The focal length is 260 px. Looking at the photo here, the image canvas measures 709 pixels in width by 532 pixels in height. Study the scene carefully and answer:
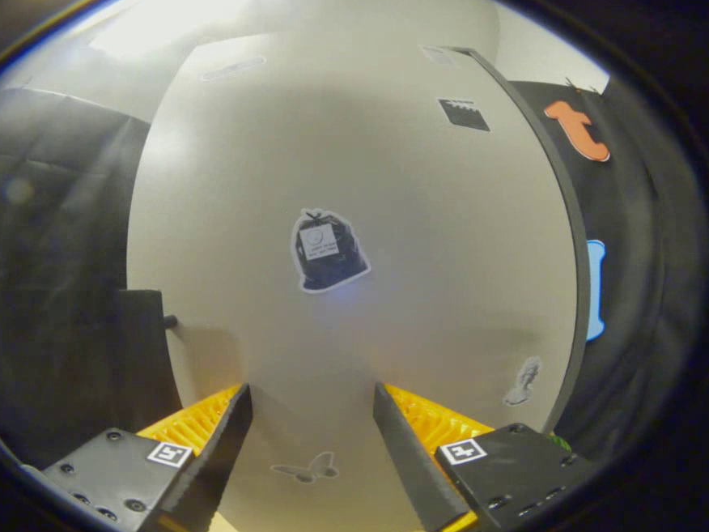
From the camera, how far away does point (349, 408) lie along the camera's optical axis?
0.455ft

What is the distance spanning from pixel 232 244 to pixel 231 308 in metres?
0.044

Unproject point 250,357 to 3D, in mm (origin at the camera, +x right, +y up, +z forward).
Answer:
(-59, -61, 137)

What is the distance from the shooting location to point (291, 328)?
0.466 feet

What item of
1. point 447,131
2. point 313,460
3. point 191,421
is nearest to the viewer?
point 191,421

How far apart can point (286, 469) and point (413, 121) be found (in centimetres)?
30.5

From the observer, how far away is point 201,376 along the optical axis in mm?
131

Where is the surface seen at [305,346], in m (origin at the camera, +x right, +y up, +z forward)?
(-0.027, -0.052, 0.142)

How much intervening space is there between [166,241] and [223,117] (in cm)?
12.2

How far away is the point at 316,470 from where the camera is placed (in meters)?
0.129

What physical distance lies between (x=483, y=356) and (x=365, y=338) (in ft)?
0.270

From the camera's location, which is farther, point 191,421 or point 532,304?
point 532,304

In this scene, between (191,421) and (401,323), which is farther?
(401,323)

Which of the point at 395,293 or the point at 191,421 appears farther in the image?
the point at 395,293

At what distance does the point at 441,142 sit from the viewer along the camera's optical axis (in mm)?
171

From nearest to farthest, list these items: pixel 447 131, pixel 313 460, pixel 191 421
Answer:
pixel 191 421 < pixel 313 460 < pixel 447 131

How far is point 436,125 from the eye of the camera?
6.85 inches

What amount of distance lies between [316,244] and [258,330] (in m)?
0.066

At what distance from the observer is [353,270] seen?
150mm

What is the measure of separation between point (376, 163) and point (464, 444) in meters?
0.177

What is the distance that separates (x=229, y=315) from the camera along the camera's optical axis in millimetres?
139

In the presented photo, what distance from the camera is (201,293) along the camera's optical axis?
5.47 inches

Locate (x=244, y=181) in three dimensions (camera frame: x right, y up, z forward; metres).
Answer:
(-0.068, 0.063, 0.152)
